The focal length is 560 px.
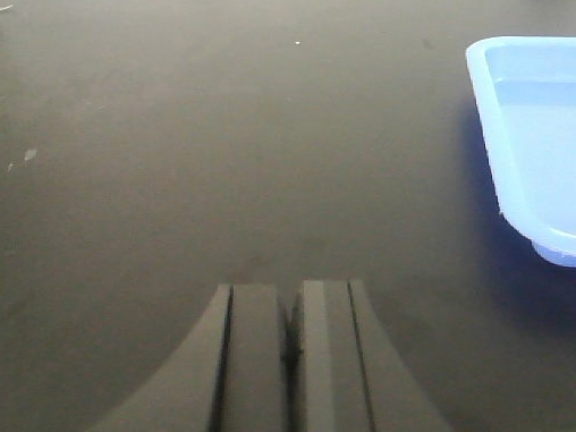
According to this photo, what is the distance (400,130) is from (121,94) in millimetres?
241

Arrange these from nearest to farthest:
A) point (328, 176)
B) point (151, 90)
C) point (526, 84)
point (328, 176) < point (526, 84) < point (151, 90)

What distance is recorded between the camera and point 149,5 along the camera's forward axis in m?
0.65

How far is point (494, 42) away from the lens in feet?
1.45

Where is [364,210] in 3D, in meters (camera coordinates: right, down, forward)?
(0.047, -0.003, 0.344)

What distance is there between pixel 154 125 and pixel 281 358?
37.0 centimetres

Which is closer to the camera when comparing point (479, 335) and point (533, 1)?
point (479, 335)

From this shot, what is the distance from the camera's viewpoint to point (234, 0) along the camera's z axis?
0.66 m

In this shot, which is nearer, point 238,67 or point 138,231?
point 138,231

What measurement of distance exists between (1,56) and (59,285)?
14.14 inches

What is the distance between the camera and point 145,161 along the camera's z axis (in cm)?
39.8

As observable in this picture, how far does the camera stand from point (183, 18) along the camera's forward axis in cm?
61.7

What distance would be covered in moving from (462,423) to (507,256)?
10.5cm

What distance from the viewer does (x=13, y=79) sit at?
0.51m

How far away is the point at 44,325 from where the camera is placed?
28.6cm

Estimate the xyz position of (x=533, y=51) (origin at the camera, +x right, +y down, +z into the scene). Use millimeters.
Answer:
(194, -130, 438)

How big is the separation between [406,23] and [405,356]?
414mm

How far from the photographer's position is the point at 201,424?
0.242 ft

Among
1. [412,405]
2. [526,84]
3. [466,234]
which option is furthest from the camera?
[526,84]

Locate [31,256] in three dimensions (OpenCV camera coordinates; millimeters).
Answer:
(-147, 23, 325)

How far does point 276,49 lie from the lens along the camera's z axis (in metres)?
0.54

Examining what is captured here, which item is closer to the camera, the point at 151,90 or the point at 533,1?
the point at 151,90

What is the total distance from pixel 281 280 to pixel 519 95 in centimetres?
25.9
